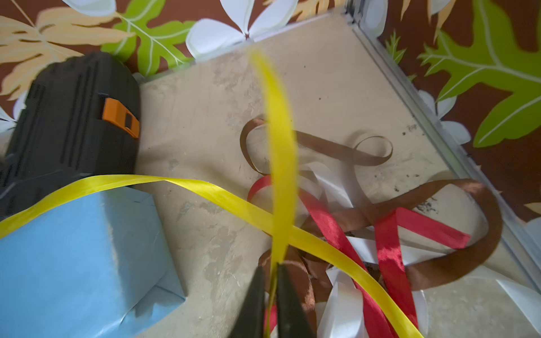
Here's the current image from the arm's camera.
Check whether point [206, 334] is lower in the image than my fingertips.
yep

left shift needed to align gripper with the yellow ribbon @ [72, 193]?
yep

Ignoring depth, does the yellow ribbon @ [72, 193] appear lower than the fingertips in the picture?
nope

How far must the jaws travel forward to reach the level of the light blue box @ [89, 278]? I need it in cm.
4.1 cm

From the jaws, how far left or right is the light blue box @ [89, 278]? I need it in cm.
15.4 cm left

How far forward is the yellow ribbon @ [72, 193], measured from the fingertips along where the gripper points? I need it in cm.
9.8 cm

